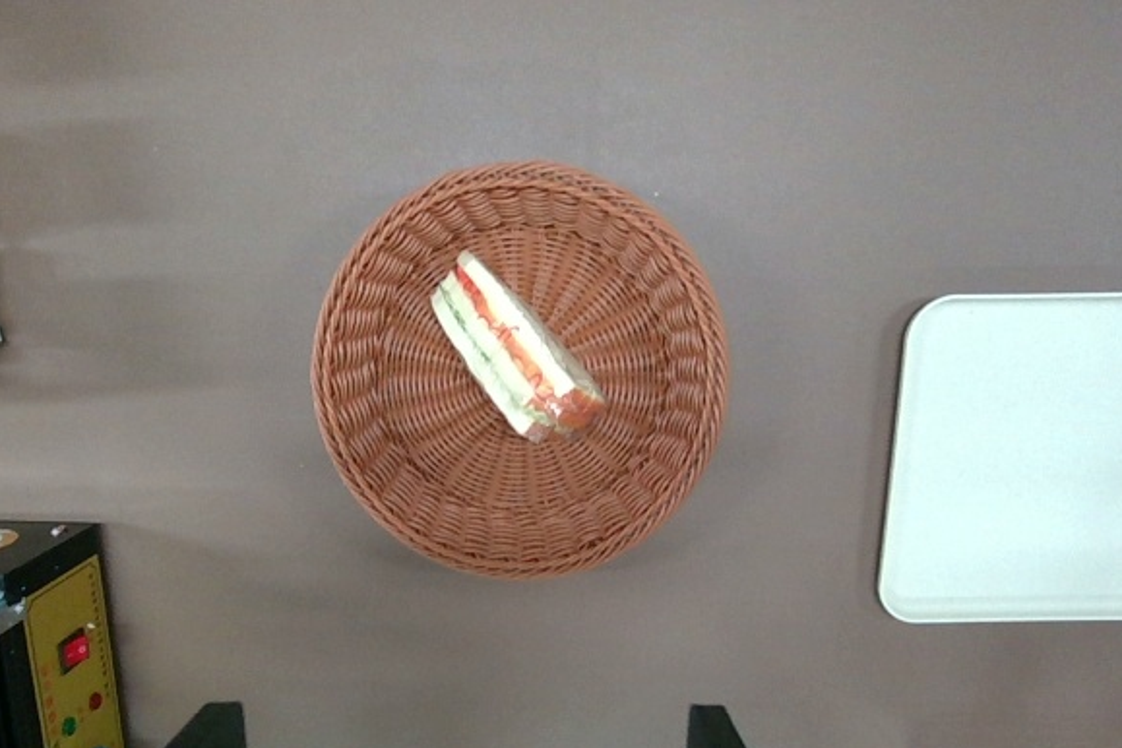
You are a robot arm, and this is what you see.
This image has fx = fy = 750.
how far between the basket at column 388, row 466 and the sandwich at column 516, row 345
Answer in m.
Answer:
0.160 m.
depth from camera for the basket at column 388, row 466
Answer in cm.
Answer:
57.4 cm.
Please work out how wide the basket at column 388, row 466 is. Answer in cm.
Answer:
29.0 cm.
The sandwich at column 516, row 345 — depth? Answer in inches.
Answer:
18.6 in.
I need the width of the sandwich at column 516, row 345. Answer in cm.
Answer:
5.5 cm.
